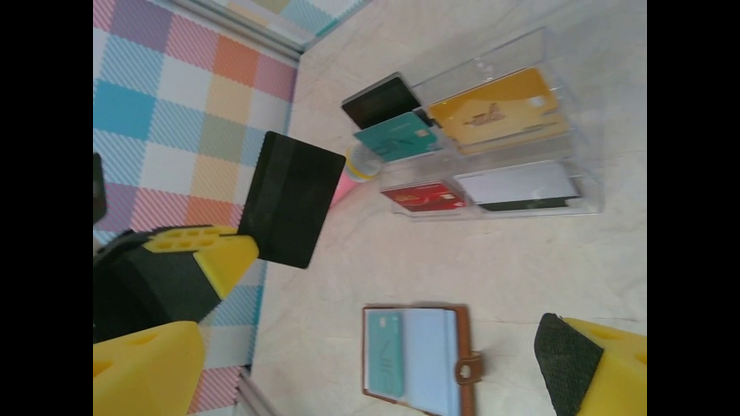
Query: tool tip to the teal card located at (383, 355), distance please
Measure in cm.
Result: 32.6 centimeters
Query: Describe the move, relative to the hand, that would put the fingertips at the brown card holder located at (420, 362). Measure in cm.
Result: Right by 5.4 centimeters, down by 22.1 centimeters, forward by 17.4 centimeters
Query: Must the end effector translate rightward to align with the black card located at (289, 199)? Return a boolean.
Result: False
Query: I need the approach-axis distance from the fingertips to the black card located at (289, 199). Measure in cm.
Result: 13.5 centimeters
